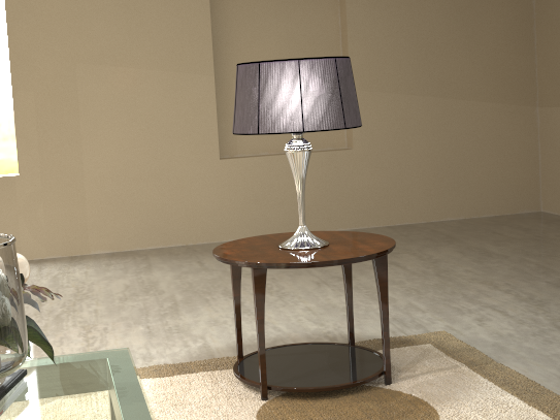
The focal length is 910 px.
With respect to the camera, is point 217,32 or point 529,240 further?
point 217,32

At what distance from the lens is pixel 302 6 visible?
6.86 meters

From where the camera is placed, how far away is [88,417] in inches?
251

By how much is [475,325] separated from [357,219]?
294 centimetres

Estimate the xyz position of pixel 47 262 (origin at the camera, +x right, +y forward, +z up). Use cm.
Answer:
(-161, 627, -37)

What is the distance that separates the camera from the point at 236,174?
22.1 feet

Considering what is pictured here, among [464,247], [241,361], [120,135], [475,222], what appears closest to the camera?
[241,361]

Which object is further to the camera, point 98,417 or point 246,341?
point 98,417

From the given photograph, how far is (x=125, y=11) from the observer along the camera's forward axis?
639 centimetres

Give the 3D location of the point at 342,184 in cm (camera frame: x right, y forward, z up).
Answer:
(47, 694, 20)

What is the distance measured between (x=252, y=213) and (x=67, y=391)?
1834 millimetres

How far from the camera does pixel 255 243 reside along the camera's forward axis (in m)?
3.52

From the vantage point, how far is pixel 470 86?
7118 millimetres

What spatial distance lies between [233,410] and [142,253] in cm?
343

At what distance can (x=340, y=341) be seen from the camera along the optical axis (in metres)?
3.96

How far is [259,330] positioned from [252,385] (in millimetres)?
229

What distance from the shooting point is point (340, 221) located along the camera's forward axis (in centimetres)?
697

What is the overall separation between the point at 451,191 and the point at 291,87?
168 inches

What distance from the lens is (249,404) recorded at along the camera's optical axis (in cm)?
318

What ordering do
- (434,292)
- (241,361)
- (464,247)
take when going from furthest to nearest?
1. (464,247)
2. (434,292)
3. (241,361)

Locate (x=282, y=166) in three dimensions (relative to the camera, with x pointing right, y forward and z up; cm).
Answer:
(1, 681, 32)

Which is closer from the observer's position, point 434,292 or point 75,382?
point 434,292

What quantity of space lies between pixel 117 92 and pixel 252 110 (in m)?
3.46
